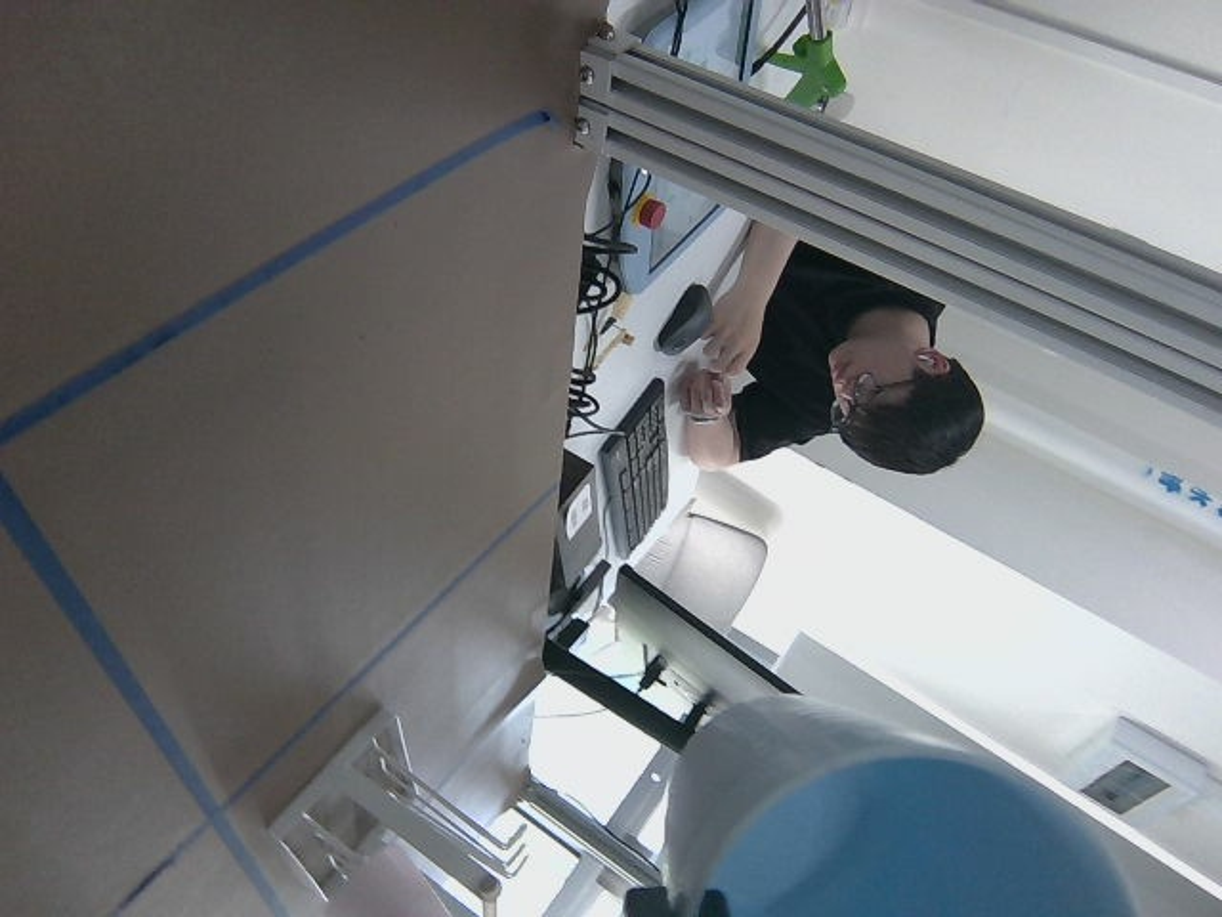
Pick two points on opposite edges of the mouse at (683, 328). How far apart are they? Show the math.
True span ≈ 10.0 cm
Edge pixels: (668, 354), (707, 291)
Span in pixels = √((707 − 668)² + (354 − 291)²) = 74 px
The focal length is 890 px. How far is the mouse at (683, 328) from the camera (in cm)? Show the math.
Distance = focal length × true span / span in pixels = 890 × 10.0 / 74 = 120.3 cm
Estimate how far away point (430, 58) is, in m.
0.421
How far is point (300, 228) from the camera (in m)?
0.404
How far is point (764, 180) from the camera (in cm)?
49.6
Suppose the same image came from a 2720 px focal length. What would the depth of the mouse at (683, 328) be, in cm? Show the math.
Distance = focal length × true span / span in pixels = 2720 × 10.0 / 74 = 367.6 cm
